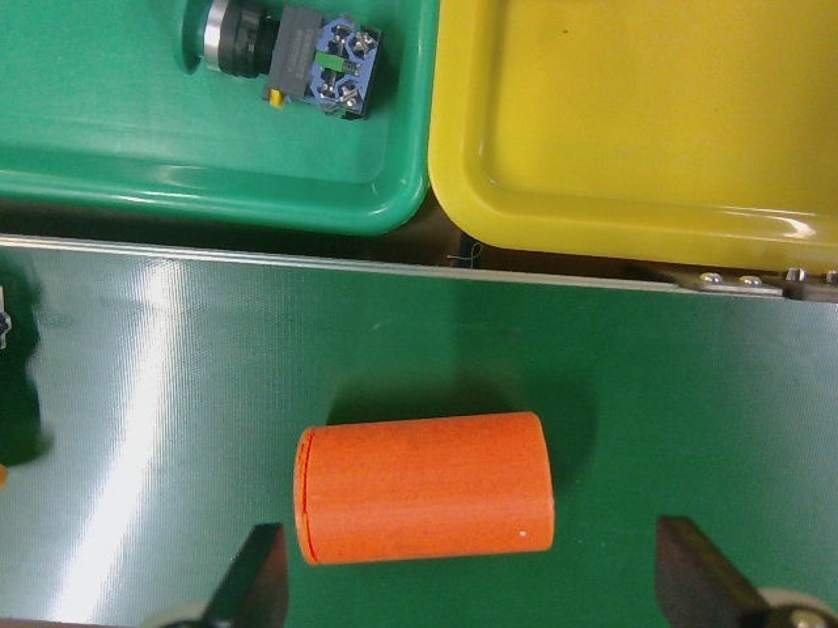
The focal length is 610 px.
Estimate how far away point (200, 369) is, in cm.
21.8
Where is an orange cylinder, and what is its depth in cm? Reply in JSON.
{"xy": [423, 486], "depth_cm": 18.9}
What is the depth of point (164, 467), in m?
0.23
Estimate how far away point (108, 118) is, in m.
0.27
